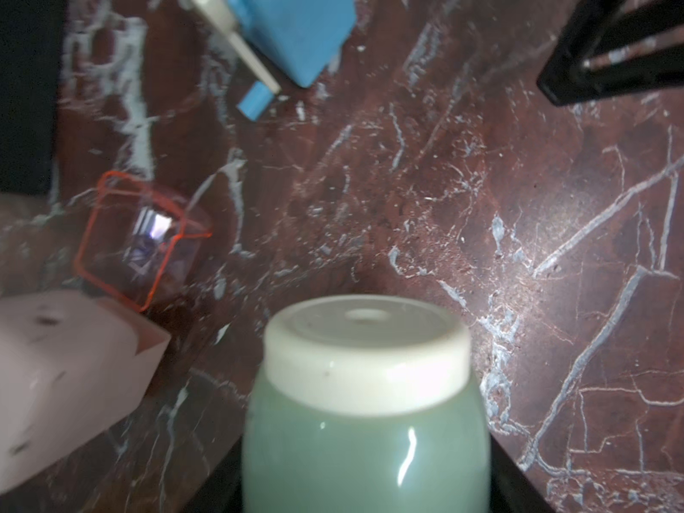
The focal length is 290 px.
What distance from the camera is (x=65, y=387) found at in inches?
5.37

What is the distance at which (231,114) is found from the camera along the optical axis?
0.191 meters

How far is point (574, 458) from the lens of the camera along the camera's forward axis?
0.161 m

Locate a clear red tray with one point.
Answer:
(140, 239)

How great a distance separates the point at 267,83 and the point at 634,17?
163 mm

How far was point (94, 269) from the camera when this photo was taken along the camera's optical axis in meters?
0.211

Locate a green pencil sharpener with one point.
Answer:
[365,400]

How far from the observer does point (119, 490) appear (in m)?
0.213

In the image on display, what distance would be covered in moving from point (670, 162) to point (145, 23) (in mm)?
334

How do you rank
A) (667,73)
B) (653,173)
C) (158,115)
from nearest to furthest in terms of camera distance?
(667,73), (653,173), (158,115)

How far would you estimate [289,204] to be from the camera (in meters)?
0.187

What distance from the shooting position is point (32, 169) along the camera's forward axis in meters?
0.201

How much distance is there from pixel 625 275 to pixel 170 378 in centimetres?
29.2

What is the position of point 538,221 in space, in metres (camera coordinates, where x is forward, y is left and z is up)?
(0.161, -0.117, 0.020)

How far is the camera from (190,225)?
0.649ft

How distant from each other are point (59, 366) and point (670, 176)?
31.9cm

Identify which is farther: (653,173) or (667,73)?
(653,173)

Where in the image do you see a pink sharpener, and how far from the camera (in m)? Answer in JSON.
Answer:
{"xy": [43, 391], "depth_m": 0.130}

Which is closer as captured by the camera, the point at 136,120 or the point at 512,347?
the point at 512,347

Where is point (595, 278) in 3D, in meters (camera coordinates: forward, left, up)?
(0.157, -0.148, -0.012)
